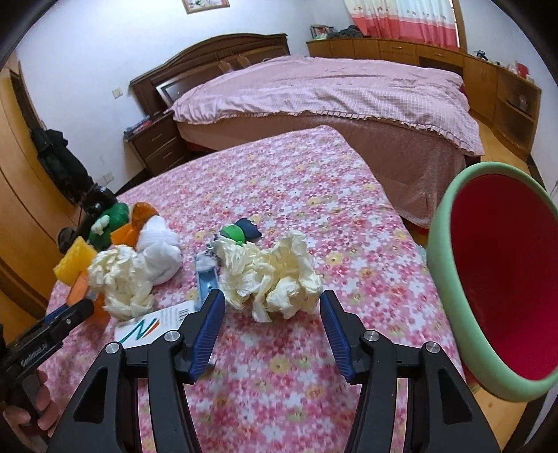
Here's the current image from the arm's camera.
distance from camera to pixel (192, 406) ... 109 mm
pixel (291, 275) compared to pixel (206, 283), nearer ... Pixel (291, 275)
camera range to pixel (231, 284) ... 142 mm
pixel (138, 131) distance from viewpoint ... 1324 mm
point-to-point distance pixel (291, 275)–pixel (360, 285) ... 52 mm
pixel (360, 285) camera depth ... 139 mm
